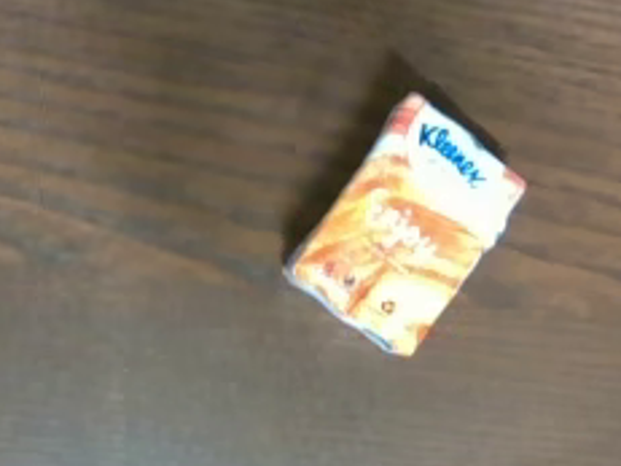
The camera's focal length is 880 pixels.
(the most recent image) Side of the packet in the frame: right.
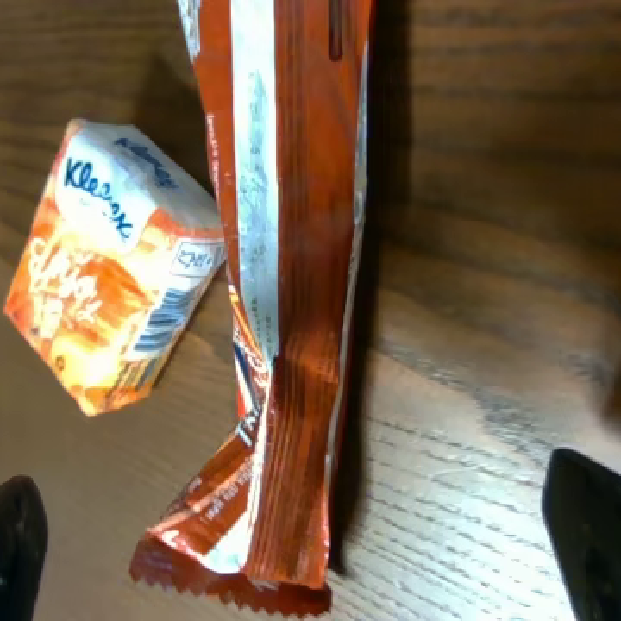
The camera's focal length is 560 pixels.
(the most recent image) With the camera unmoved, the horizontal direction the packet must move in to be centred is right.
